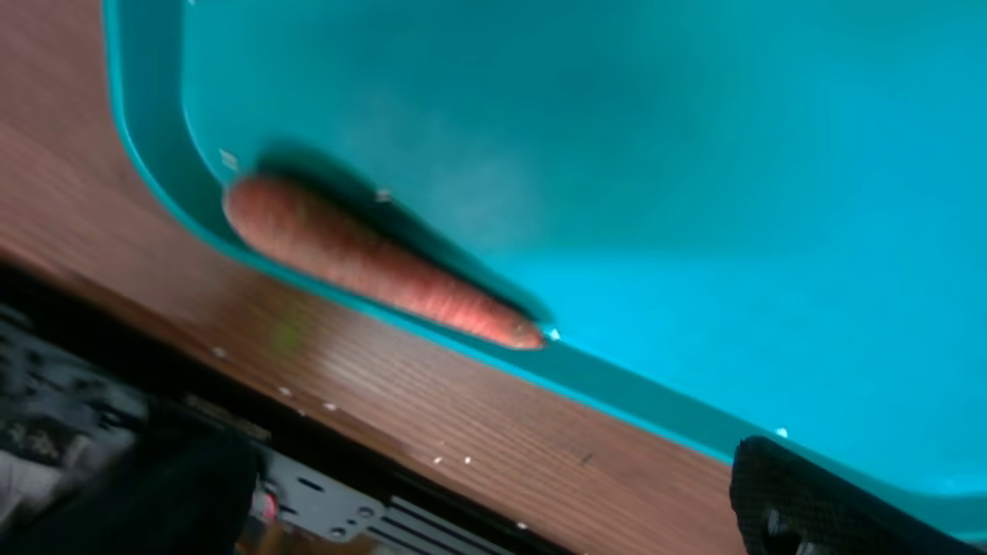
**The carrot left or right of gripper?**
left

**Seen in this image, does the teal tray at <687, 167> lie left or right of the gripper?**
right

**Looking at this image, if the gripper moves 4.5 cm forward, will the fingertips stop short of the carrot?**
Yes

